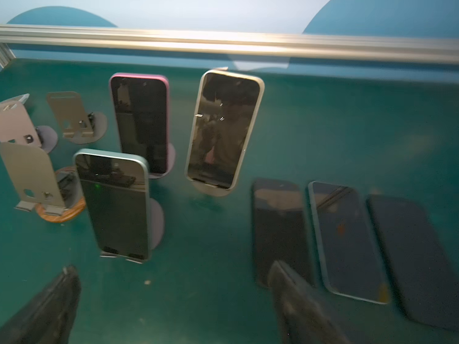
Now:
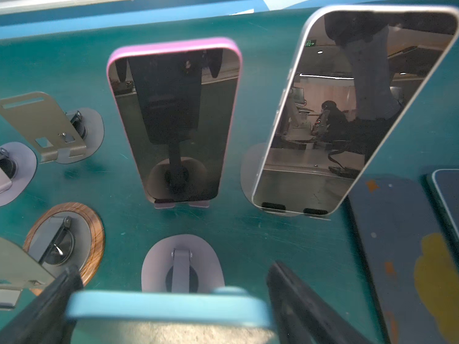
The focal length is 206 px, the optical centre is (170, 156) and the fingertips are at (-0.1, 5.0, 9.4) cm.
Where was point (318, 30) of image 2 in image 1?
[205, 81]
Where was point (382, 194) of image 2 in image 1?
[275, 190]
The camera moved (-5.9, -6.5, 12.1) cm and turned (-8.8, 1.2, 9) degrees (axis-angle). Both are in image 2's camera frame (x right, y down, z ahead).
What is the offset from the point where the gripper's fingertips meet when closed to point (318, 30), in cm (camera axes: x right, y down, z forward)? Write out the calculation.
In image 1: (205, 81)
Lens distortion: small
Corrected for the turn = (205, 81) rotated by (8.8, -1.2, -9) degrees = (187, 38)
Shift in x = 187 - 318 = -131 px
Pixels from centre = 187 - 170 = 17 px
Depth = (focal length * move right - pixels from centre * move ahead) / shift = (206 * (-5.9) - 17 * 12.1) / (-131) = (-1215.4 - 205.7) / (-131) = -1421.1 / (-131) = 10.8 cm
Right of the camera ≈ 7.7 cm
Down from the camera ≈ -6.1 cm
Offset = (right, down, depth) - fingertips = (7.7, -6.1, 10.8) - (-0.1, 5.0, 9.4) = (7.8, -11.1, 1.4) cm
Between the fingers? no
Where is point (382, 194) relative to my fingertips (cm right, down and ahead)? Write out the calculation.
In image 1: (275, 190)
Lens distortion: small
Corrected for the turn = (275, 190) rotated by (8.8, -1.2, -9) degrees = (270, 142)
Shift in x = 270 - 382 = -112 px
Pixels from centre = 270 - 170 = 100 px
Depth = (focal length * move right - pixels from centre * move ahead) / shift = (206 * (-5.9) - 100 * 12.1) / (-112) = (-1215.4 - 1210) / (-112) = -2425.4 / (-112) = 21.7 cm
Right of the camera ≈ 22.3 cm
Down from the camera ≈ 3.8 cm
Offset = (right, down, depth) - fingertips = (22.3, 3.8, 21.7) - (-0.1, 5.0, 9.4) = (22.4, -1.2, 12.3) cm
Between the fingers? no
